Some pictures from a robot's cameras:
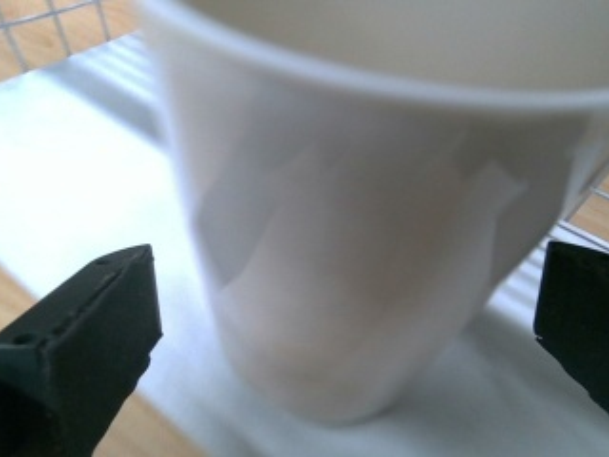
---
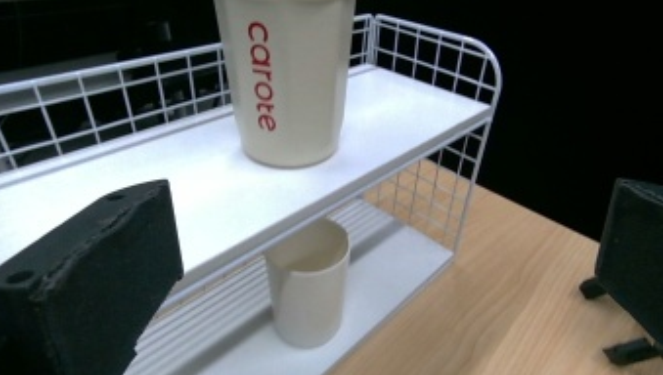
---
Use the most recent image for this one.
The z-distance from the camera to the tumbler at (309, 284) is 0.33 m.
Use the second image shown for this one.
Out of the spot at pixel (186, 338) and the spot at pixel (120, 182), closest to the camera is the spot at pixel (120, 182).
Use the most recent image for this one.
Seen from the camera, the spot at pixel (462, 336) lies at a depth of 0.41 m.
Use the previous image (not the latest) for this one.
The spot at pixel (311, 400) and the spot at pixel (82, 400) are 0.06 m apart.
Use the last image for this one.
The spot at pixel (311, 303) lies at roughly 0.35 m from the camera.
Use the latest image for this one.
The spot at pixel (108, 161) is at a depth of 0.29 m.
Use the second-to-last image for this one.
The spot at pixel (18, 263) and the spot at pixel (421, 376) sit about 0.14 m from each other.
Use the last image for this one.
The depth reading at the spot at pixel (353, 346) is 0.39 m.
